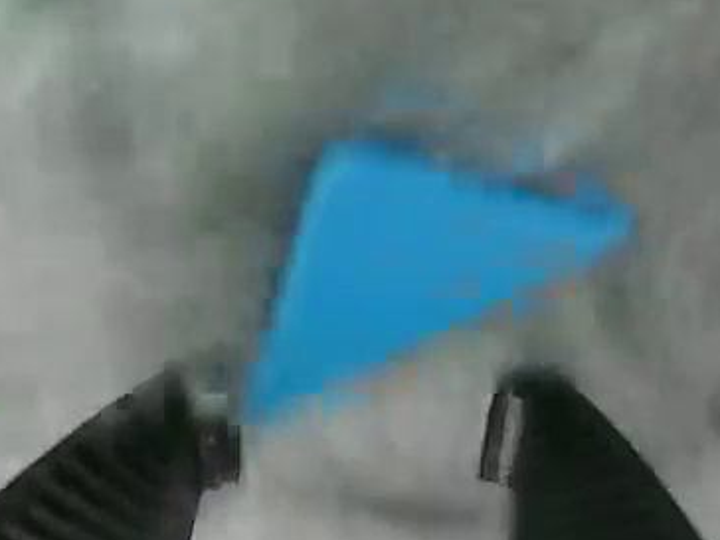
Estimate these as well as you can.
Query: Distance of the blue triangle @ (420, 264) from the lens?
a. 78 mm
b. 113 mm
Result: b.
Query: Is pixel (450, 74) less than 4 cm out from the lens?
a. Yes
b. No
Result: b.
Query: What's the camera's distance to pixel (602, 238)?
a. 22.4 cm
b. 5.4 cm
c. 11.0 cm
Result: c.
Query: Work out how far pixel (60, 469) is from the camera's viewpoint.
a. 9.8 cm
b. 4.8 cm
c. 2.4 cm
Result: a.
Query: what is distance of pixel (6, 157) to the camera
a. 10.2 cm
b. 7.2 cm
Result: a.
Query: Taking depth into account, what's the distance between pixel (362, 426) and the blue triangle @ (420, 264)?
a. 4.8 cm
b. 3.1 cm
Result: b.
